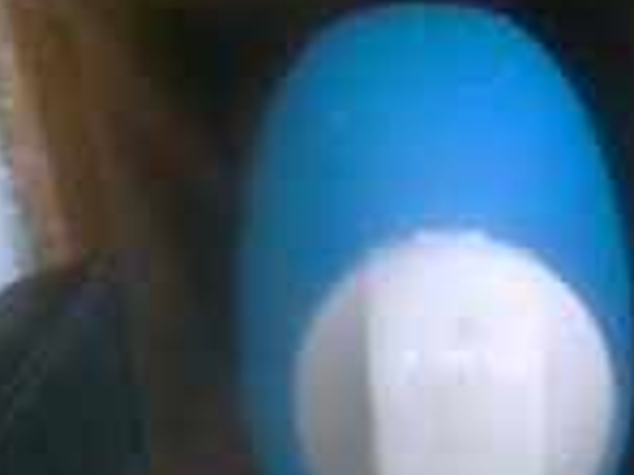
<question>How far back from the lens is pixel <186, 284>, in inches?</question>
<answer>Estimated at 7.2 in.</answer>
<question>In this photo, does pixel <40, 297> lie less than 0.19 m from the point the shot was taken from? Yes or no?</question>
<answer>yes</answer>
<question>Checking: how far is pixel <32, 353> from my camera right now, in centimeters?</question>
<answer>Pixel <32, 353> sits about 7.9 cm away.</answer>
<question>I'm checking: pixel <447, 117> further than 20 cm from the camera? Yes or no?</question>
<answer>no</answer>
